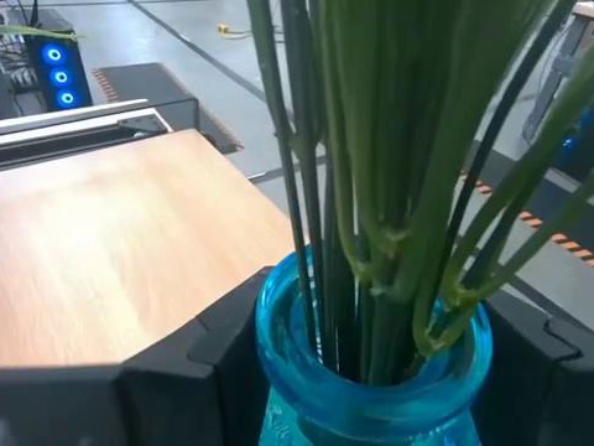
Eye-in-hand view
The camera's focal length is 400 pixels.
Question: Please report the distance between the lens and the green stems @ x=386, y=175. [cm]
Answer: About 5.5 centimeters

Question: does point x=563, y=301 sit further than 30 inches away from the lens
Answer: Yes

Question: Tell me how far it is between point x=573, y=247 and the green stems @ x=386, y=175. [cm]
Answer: About 223.5 centimeters

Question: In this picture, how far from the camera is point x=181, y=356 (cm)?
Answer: About 6.2 centimeters

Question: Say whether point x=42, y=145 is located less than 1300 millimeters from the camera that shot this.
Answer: Yes

